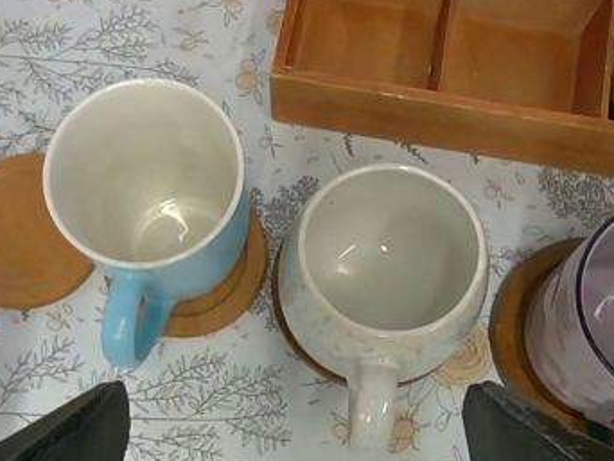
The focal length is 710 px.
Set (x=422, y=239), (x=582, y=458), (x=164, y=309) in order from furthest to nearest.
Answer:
(x=422, y=239)
(x=164, y=309)
(x=582, y=458)

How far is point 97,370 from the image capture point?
1.205 ft

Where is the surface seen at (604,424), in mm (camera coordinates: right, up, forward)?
(145, -95, 335)

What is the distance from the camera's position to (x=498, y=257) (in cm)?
39.0

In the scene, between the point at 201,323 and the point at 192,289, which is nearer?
the point at 192,289

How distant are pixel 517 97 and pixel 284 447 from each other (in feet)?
0.785

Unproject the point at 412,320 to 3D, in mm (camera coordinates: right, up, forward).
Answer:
(55, -48, 370)

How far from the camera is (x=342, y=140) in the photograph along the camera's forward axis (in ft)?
1.355

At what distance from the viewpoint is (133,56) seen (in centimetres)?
43.1

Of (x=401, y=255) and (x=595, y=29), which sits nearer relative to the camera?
(x=401, y=255)

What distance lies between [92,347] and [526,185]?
25.7 cm

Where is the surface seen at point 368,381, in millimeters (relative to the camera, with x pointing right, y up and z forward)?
(25, -61, 281)

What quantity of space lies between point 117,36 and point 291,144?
127 millimetres

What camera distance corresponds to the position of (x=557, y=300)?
30.7cm

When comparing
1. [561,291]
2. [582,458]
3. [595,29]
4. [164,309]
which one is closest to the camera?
[582,458]

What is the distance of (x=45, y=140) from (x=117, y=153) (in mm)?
105

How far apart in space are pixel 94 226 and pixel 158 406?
0.338ft

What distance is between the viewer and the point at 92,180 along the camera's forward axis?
323 mm

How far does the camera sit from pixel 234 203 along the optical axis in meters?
0.283

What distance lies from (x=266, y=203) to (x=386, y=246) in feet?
0.239

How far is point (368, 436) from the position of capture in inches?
10.92

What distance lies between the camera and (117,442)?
138 millimetres
